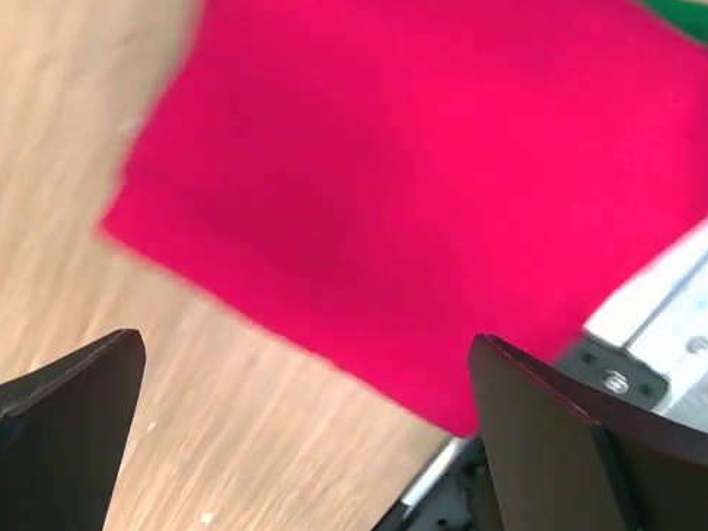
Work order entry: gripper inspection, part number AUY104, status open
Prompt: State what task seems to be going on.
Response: A gripper seems to be handling or folding a piece of red cloth on a wooden surface.

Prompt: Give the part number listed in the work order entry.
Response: The part number listed is AUY104.

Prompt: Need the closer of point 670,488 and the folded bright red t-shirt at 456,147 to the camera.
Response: point 670,488

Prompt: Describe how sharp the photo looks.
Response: Rather blurry and soft.

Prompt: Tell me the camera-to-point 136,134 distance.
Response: 10.6 inches

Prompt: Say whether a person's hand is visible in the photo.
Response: No, none is visible.

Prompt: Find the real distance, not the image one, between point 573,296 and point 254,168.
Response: 6.7 inches

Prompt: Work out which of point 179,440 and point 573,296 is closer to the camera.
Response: point 573,296

